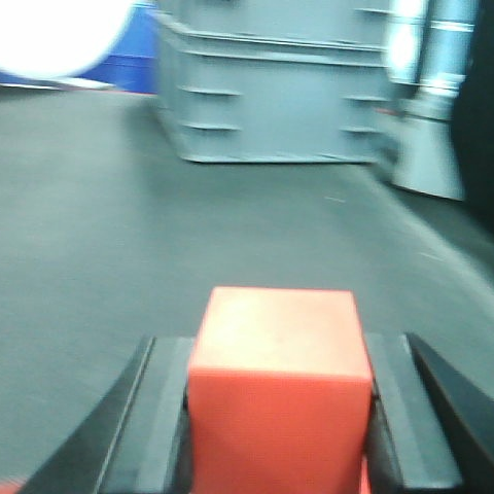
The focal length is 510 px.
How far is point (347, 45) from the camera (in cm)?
92.6
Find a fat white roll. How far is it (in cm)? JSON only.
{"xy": [27, 32], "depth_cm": 117.2}
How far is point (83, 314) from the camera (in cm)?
51.0
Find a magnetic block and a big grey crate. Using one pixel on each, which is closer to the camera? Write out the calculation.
Magnetic block: at (279, 406), depth ≈ 8.9 cm
Big grey crate: at (273, 94), depth ≈ 93.2 cm
Depths: 8.9 < 93.2
Closer to the camera: magnetic block
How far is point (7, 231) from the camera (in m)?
0.649
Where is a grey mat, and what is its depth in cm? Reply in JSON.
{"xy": [99, 257], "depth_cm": 61.4}
